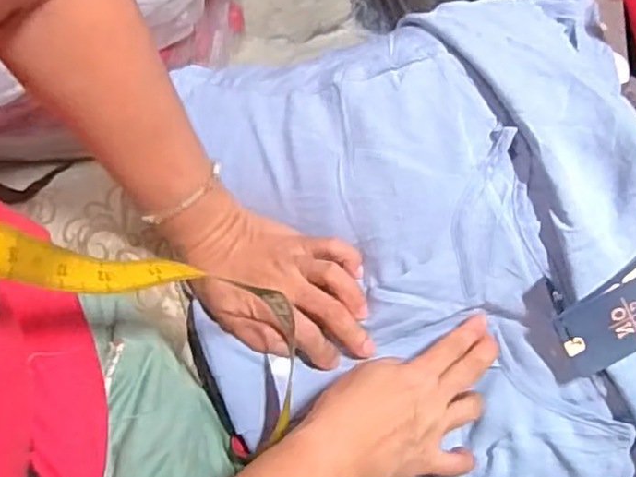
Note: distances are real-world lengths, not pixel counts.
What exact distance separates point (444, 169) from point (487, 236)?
5.9 centimetres

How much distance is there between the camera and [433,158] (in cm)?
46.1

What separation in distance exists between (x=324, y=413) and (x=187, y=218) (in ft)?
0.576

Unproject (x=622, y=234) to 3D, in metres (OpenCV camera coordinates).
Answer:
(0.206, -0.003, 0.407)

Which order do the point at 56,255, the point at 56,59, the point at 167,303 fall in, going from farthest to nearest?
the point at 167,303
the point at 56,59
the point at 56,255

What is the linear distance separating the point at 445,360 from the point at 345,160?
0.542ft

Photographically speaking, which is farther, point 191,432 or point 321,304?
point 321,304

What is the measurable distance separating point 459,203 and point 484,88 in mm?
89

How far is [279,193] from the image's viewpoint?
0.509 metres

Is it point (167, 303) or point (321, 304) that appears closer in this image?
point (321, 304)

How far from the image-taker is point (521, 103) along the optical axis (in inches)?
17.15

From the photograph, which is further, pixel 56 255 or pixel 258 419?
pixel 258 419

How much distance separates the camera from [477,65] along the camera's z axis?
46.4cm

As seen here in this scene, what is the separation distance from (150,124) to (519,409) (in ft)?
0.992

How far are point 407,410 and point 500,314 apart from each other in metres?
0.109

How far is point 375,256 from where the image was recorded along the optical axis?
0.463 meters

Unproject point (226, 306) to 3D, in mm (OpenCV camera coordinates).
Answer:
(-60, 47, 463)

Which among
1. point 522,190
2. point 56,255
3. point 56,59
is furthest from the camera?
point 522,190

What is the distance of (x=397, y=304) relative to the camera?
0.450 meters

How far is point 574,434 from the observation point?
41.2 centimetres

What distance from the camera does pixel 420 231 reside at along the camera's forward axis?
17.66 inches

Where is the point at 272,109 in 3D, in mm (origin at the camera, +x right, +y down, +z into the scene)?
(-32, -99, 518)

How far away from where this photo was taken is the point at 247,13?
110.8 centimetres
